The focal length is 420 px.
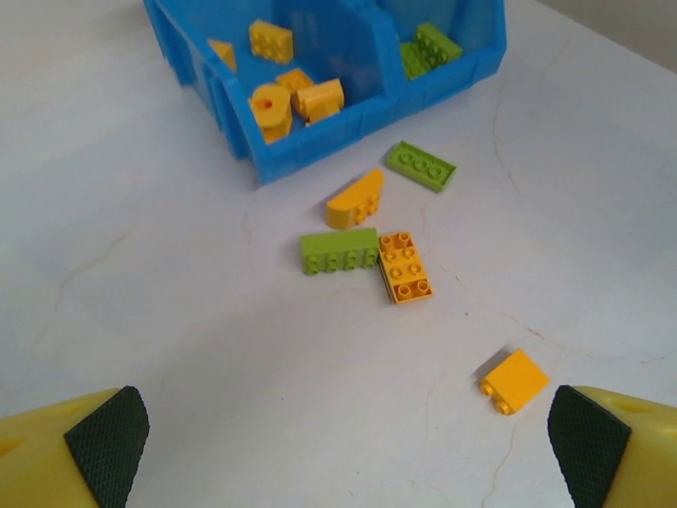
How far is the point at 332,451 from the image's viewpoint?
0.946ft

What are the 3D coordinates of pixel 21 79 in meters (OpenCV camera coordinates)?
(-0.362, -0.198, 0.469)

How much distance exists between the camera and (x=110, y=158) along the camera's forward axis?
416 millimetres

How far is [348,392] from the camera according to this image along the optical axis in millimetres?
309

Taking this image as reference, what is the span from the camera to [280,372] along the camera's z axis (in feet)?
1.032

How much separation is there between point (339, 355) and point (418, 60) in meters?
0.368

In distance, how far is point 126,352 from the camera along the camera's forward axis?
0.317 meters

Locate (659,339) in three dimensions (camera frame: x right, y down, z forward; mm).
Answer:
(265, 71, 340)

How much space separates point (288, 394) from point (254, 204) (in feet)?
0.585

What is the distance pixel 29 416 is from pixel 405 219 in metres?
0.343

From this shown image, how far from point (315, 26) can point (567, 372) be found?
0.406 metres

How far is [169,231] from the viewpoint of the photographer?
37.6 centimetres

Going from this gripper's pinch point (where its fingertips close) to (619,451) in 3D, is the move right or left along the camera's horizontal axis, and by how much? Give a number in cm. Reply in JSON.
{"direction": "right", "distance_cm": 4.8}

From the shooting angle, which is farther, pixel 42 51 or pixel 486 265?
pixel 42 51

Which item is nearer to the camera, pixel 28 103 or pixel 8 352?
pixel 8 352

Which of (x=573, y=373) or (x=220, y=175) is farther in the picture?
(x=220, y=175)

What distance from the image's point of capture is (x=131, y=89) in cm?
46.9

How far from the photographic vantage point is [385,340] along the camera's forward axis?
331 millimetres

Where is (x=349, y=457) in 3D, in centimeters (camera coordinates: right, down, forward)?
(0.7, 14.2, 28.7)

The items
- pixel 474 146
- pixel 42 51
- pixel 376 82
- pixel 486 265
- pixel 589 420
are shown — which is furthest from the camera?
pixel 42 51

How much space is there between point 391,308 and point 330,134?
16.7cm

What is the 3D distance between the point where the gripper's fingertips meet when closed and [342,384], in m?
0.227

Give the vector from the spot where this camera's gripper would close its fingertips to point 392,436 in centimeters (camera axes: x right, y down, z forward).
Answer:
(3.7, 9.5, 20.1)

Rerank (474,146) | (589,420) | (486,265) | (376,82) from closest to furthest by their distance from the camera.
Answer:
(589,420), (486,265), (376,82), (474,146)

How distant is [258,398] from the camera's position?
0.305 meters

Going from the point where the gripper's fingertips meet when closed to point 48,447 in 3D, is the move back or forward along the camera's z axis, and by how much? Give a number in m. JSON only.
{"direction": "back", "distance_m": 0.028}

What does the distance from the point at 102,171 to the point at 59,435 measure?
0.403 metres
